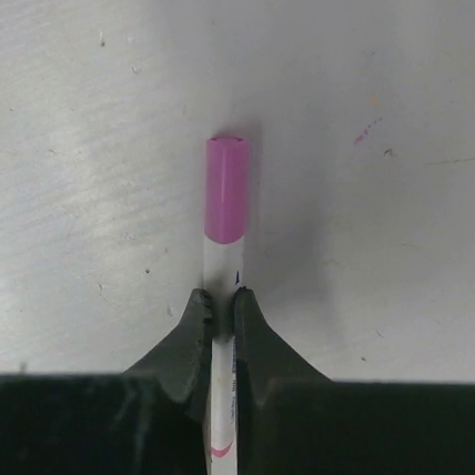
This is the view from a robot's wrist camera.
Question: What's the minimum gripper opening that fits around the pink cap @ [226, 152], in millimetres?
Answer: roughly 12 millimetres

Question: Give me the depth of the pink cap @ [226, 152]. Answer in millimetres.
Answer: roughly 123 millimetres

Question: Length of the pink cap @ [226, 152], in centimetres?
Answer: roughly 3.2 centimetres

